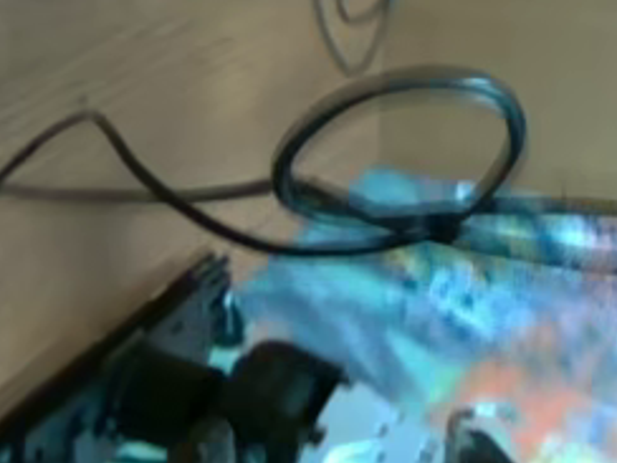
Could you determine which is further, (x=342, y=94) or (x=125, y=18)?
(x=342, y=94)

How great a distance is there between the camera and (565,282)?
3.402 ft

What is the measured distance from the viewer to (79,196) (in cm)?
53.1

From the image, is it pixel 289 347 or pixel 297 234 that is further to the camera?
pixel 297 234

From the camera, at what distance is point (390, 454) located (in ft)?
1.602

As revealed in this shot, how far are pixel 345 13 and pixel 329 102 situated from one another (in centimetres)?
9.5

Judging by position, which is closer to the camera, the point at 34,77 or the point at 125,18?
the point at 34,77

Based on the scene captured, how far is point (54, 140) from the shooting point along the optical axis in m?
0.498

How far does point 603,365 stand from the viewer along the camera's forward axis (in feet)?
3.486

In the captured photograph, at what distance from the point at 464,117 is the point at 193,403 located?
580 mm

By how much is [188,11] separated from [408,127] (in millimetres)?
479

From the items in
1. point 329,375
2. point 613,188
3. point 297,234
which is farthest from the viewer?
point 613,188

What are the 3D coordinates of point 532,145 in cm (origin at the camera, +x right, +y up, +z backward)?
(26.8, 10.3, -96.5)

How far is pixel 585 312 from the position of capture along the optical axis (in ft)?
3.422

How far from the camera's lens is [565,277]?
103.5cm

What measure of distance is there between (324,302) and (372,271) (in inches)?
3.89

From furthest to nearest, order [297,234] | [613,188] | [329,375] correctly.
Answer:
[613,188], [297,234], [329,375]

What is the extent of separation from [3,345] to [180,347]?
15.7 cm

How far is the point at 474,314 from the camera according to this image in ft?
3.658

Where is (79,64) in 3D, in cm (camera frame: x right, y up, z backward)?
(-13.9, 10.3, -50.5)

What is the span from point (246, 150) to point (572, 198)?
446 millimetres

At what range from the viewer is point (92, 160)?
53.4 cm

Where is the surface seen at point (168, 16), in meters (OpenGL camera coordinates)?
(-0.098, 0.152, -0.576)
